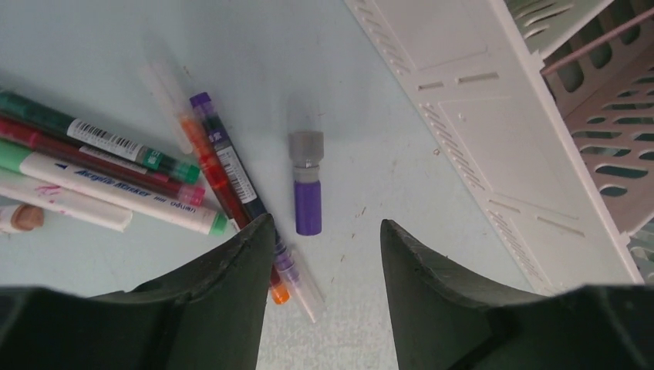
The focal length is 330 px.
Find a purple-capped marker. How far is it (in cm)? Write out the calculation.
Location: (305, 140)
Edge pixels: (306, 131), (306, 235)
Size in the image = 235 - 131 = 104 px
True size ≈ 5.6 cm
Depth = focal length × true size / size in the image = 330 × 5.6 / 104 = 17.8 cm
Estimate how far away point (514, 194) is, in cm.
16.5
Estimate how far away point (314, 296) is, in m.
0.197
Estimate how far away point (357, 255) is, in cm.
20.3
